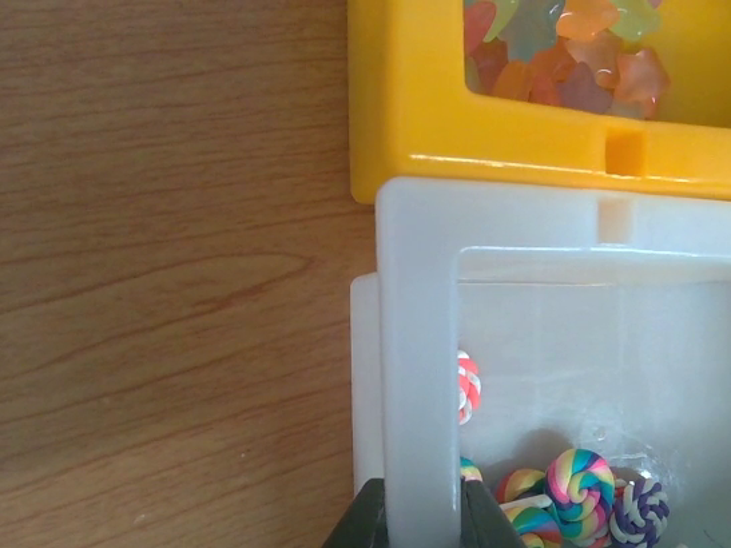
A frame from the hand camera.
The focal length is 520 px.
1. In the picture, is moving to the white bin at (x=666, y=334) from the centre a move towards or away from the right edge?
towards
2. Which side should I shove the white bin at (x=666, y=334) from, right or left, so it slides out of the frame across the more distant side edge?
right
